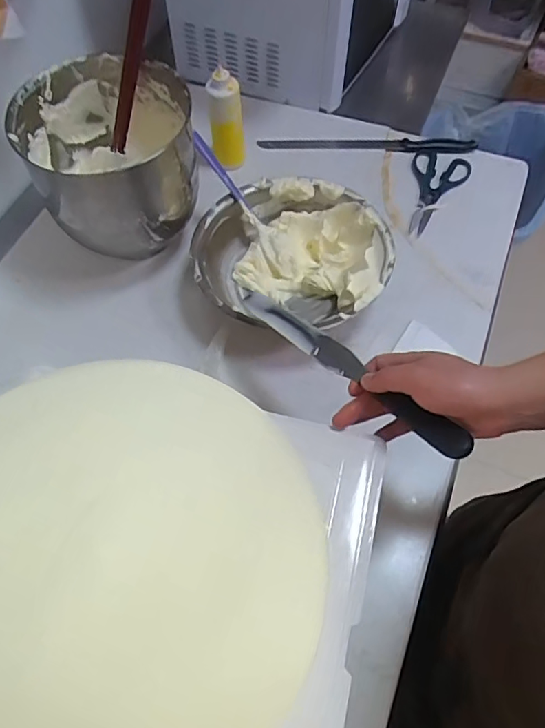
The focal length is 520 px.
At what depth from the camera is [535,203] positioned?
1.282 meters

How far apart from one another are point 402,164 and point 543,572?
72.8 centimetres

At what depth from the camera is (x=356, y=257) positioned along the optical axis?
746 mm

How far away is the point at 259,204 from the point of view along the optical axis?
78.5 cm

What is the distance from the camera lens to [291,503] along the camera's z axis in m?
0.373

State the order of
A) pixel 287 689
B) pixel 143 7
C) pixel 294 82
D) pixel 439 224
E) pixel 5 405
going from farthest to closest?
pixel 294 82
pixel 439 224
pixel 143 7
pixel 5 405
pixel 287 689

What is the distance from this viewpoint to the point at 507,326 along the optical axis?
2.072 metres

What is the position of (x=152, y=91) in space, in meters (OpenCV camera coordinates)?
(-0.161, -0.361, 0.713)

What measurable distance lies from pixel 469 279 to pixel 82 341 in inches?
21.93

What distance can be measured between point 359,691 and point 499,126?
4.468 ft

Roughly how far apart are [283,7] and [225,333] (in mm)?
471

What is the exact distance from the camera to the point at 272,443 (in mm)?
386

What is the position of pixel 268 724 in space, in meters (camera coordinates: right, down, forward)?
(-0.002, 0.219, 0.307)

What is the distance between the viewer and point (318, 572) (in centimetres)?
35.5

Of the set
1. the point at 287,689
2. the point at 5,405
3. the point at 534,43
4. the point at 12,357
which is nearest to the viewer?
the point at 287,689

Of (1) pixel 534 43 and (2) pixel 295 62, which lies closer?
(2) pixel 295 62

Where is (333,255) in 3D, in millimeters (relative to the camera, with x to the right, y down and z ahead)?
(86, -153, 752)

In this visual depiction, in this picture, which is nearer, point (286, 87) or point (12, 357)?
point (12, 357)

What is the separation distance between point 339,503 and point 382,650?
194 mm

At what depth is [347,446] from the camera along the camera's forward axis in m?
0.494

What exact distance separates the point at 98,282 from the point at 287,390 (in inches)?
13.81

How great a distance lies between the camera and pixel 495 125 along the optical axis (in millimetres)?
1382

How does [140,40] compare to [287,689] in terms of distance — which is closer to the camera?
[287,689]
